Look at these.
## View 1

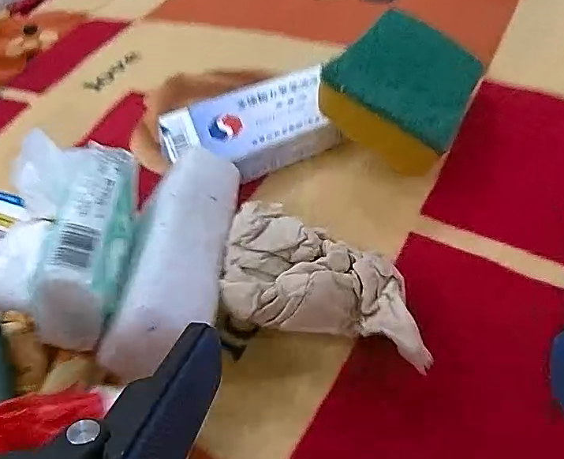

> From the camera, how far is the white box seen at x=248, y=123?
251 mm
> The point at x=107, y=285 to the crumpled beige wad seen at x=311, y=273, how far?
72 mm
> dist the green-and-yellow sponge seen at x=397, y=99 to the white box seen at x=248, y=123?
80 mm
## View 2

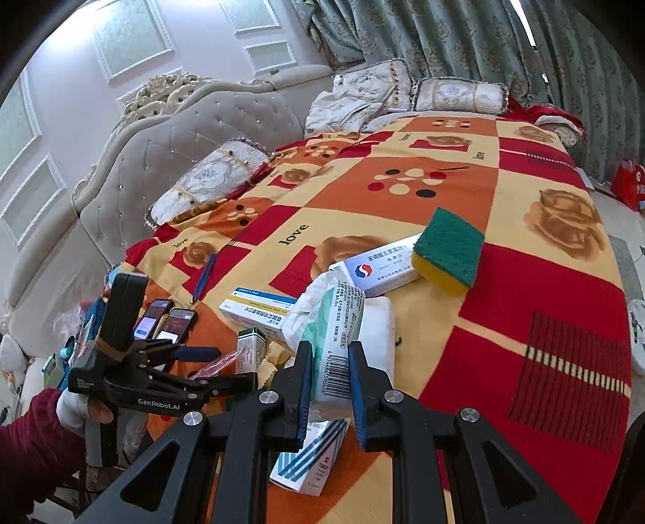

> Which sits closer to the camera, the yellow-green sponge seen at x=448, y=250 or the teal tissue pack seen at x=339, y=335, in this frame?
The teal tissue pack
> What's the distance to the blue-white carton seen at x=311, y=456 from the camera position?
140 mm
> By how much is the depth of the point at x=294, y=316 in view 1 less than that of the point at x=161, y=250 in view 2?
552 mm
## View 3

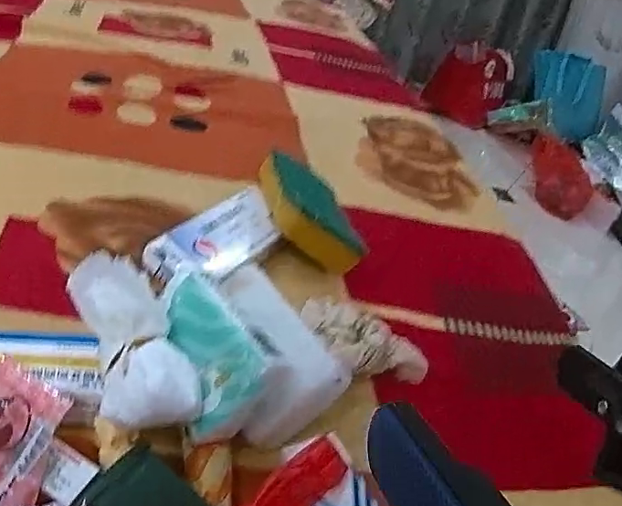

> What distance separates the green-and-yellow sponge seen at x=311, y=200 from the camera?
388 mm
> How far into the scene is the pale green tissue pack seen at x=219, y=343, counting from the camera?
250 mm
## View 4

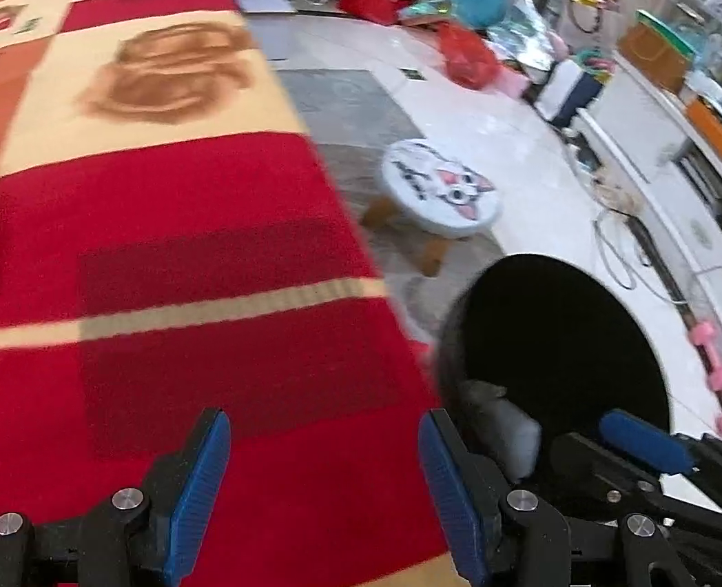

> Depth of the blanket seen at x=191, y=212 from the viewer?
223 mm
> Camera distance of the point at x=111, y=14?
356 mm
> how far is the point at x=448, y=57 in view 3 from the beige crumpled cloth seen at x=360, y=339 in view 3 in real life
2211 mm
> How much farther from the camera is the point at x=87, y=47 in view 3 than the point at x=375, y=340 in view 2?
428 mm
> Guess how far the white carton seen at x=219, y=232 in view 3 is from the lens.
368 mm
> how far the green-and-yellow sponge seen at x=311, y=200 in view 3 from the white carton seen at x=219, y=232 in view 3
67 mm
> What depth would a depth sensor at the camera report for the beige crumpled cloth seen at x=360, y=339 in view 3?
309 mm
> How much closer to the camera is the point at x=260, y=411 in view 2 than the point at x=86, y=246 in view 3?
282 mm
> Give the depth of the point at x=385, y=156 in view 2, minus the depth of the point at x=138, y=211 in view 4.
331 mm
